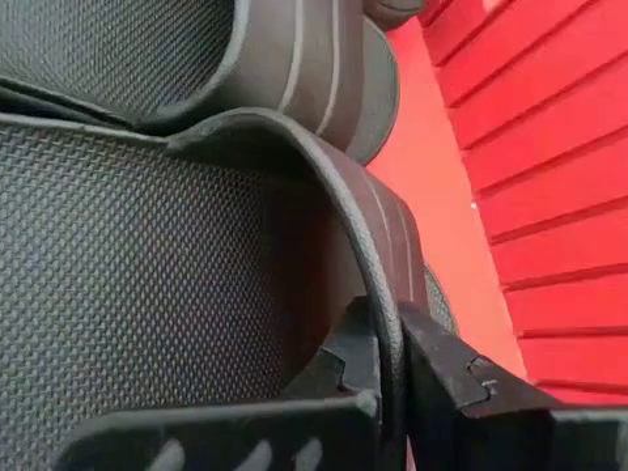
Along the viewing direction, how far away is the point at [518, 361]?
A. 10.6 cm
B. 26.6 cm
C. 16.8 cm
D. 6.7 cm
B
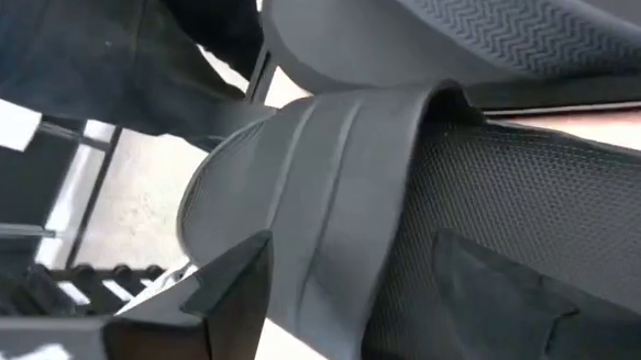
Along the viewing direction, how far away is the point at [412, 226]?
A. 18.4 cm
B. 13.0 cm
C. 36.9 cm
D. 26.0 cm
B
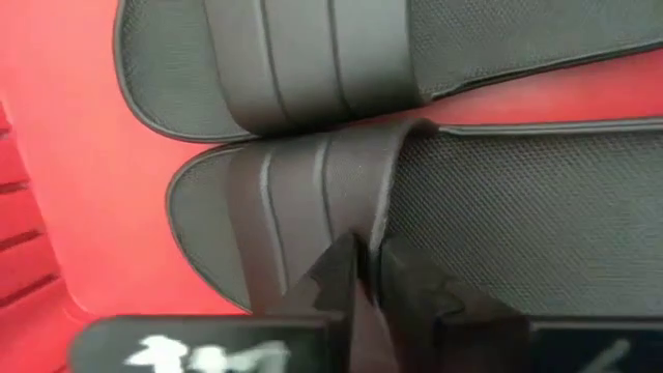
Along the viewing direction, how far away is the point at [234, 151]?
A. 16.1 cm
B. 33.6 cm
A
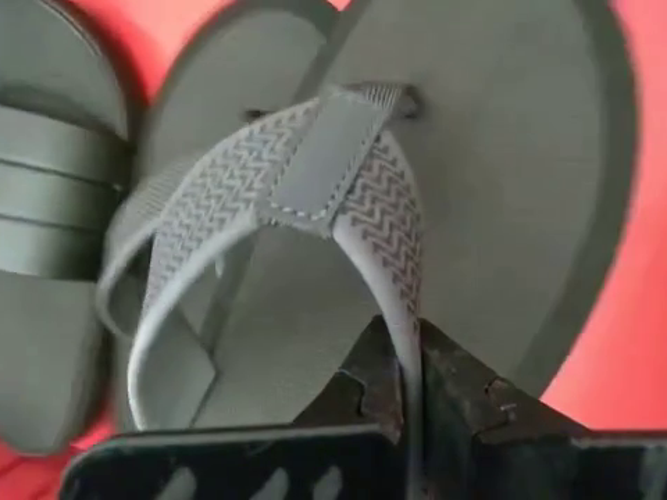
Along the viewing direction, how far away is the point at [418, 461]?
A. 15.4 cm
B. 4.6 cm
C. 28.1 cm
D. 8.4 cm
D
